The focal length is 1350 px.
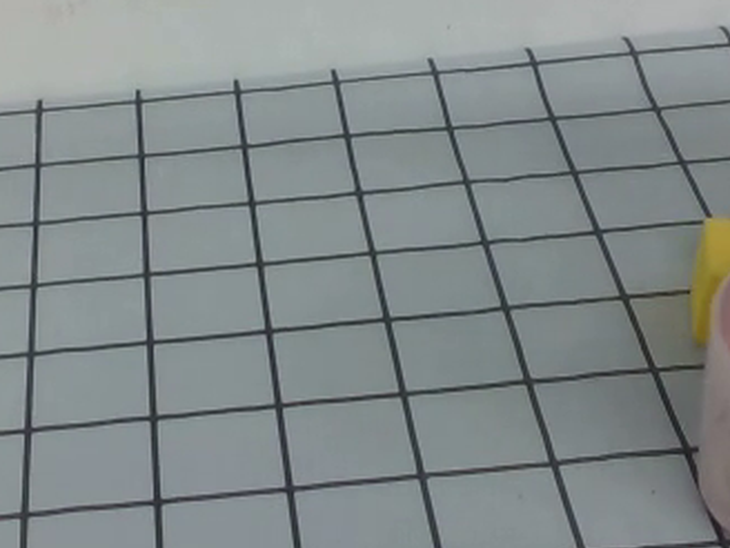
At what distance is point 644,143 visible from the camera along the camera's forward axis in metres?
0.698

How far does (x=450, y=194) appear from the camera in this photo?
0.667m

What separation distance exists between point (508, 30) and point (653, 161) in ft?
0.394

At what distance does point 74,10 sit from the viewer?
70.1 cm

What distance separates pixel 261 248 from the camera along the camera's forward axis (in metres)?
0.638

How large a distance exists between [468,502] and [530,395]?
0.065 meters

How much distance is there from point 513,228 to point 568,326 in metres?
0.070

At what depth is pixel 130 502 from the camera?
0.522 metres

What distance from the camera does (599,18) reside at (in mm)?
758

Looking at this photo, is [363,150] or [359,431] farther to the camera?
[363,150]

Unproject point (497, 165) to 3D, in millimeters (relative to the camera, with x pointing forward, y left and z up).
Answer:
(684, -66, 54)

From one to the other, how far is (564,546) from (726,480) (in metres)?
0.063

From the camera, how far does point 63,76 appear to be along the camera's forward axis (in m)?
0.726

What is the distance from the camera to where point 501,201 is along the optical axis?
66.3 cm

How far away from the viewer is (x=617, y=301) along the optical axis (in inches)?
24.03

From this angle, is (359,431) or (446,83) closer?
(359,431)

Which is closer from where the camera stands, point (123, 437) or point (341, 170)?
point (123, 437)

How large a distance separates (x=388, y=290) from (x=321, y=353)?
0.050 metres

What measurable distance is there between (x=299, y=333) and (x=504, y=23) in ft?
0.812

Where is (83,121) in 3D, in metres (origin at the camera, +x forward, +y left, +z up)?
(0.715, 0.150, 0.081)

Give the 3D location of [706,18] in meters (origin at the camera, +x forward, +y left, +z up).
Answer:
(0.770, -0.186, 0.139)
